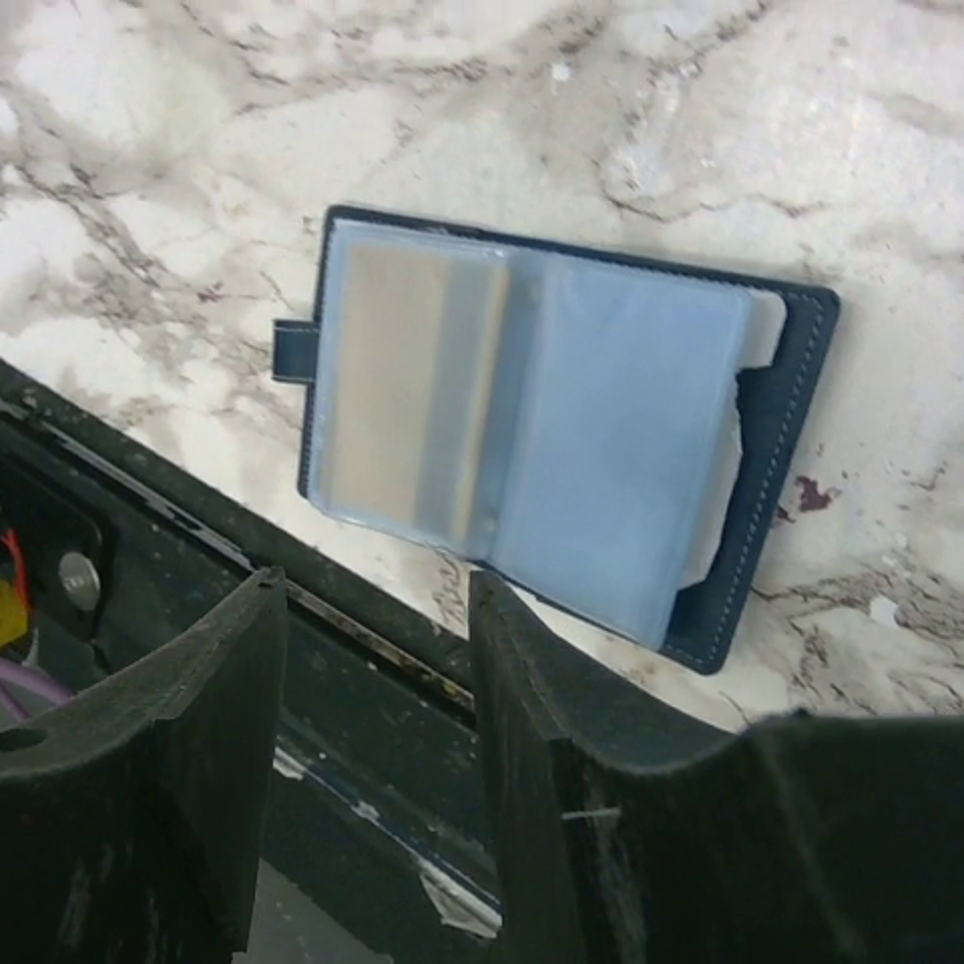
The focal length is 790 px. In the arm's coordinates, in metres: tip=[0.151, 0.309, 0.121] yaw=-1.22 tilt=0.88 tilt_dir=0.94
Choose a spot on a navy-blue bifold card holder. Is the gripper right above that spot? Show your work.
Navy-blue bifold card holder: pixel (567, 416)
Where the gripper would land: (562, 508)
Gap right in the picture ~ 0.001 m
Gap up in the picture ~ 0.025 m
Picture right, in the arm's axes = (cos(yaw), sin(yaw)) = (cos(-1.22), sin(-1.22)) = (0.344, -0.939)
Picture up, in the arm's axes = (-sin(yaw), cos(yaw)) = (0.939, 0.344)
Move = gap right * picture right + gap up * picture up = 0.001 * (0.344, -0.939) + 0.025 * (0.939, 0.344) = (0.024, 0.008) m
Goal = tip + move = (0.151, 0.309) + (0.024, 0.008) = (0.175, 0.317) m
Length of the move = sqrt(0.024**2 + 0.008**2) = 0.025 m
Lined up (within 0.02 m)? 0.025 >= 0.02, so no
